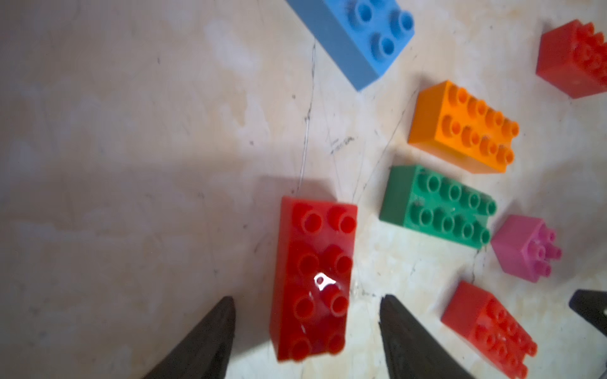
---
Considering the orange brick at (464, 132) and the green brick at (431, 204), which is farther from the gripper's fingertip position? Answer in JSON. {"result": "orange brick"}
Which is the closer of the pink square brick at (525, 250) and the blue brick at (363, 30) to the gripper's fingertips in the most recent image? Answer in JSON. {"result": "blue brick"}
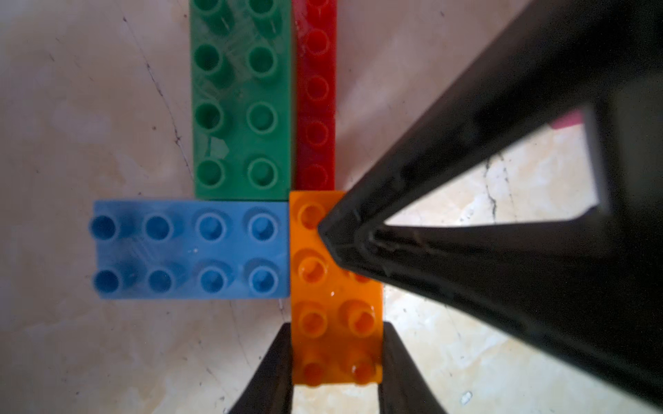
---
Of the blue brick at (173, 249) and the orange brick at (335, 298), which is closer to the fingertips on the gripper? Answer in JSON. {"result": "orange brick"}
